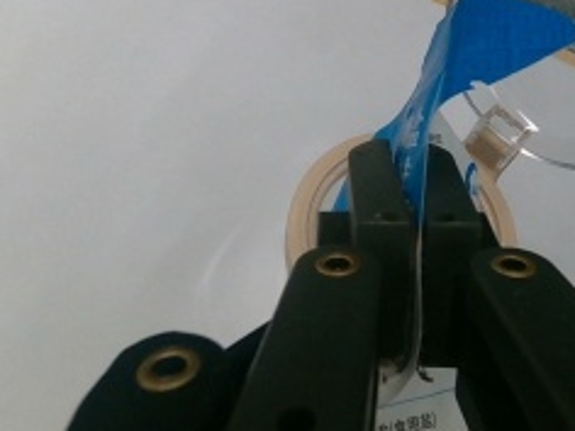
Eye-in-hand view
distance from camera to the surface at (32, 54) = 312 millimeters
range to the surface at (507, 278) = 72 millimeters
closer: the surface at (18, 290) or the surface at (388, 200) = The surface at (388, 200)
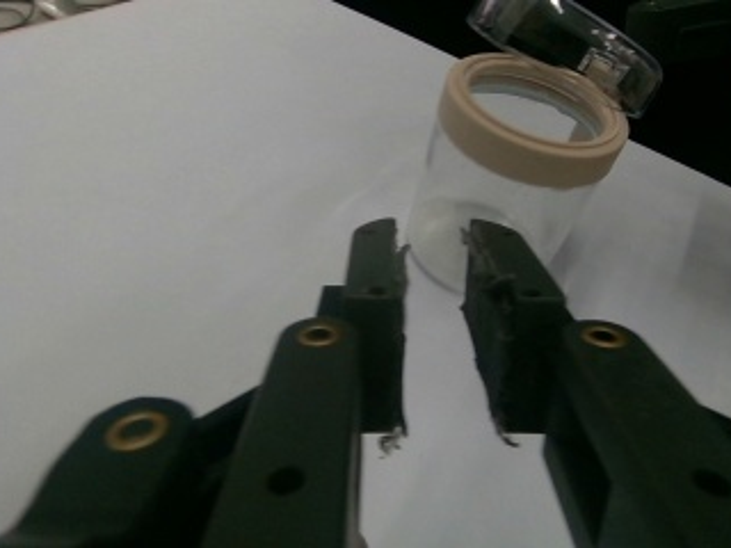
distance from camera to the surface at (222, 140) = 309 millimeters
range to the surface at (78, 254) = 239 millimeters
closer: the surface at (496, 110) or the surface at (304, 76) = The surface at (496, 110)
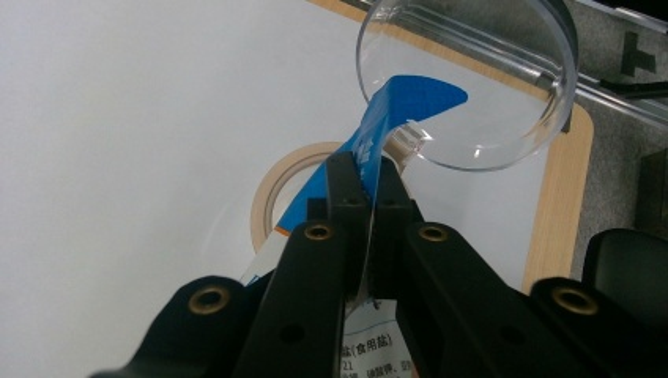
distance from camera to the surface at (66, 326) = 216 millimeters
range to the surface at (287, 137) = 269 millimeters
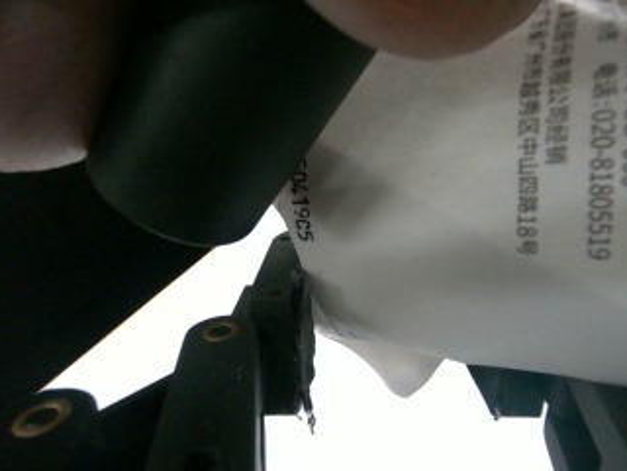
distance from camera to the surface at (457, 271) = 65 millimeters
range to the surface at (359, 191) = 73 millimeters
